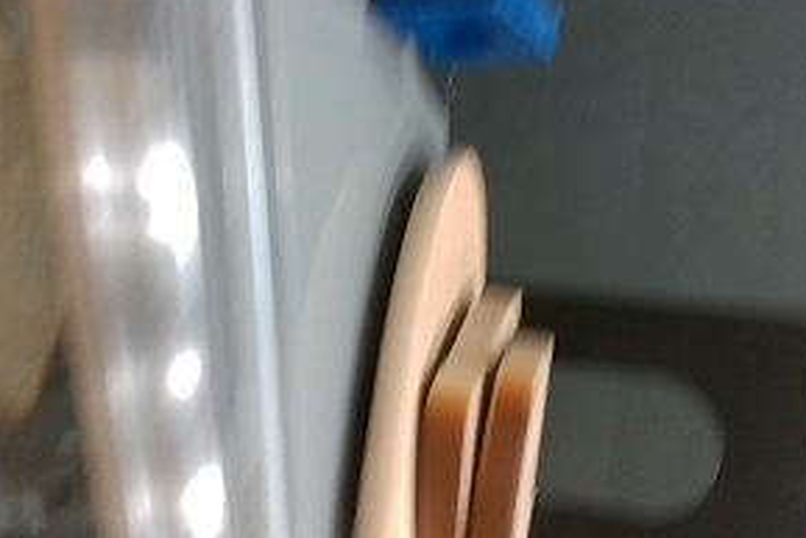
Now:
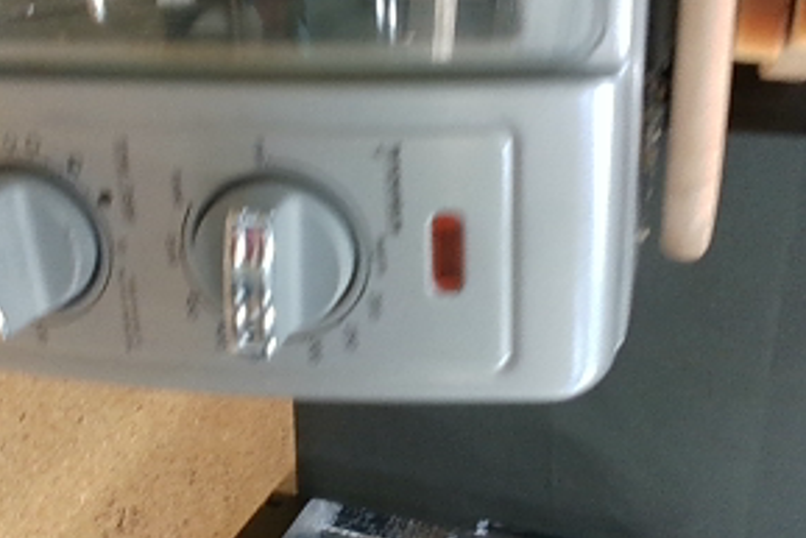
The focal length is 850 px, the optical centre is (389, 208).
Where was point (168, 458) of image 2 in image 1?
out of view
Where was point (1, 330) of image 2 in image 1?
out of view
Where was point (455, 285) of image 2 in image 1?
out of view
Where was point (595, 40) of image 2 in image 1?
out of view
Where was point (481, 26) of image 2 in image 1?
out of view
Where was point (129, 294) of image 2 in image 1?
out of view
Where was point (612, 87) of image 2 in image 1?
out of view
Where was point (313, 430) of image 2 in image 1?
out of view
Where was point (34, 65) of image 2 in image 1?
out of view
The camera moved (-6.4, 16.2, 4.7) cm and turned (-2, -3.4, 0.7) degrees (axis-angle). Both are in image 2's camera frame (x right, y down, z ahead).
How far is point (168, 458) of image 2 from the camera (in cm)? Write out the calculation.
In image 1: out of view, so can't triangulate
Depth: about 48.0 cm
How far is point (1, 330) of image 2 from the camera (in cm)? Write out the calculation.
In image 1: out of view, so can't triangulate
Depth: about 18.7 cm
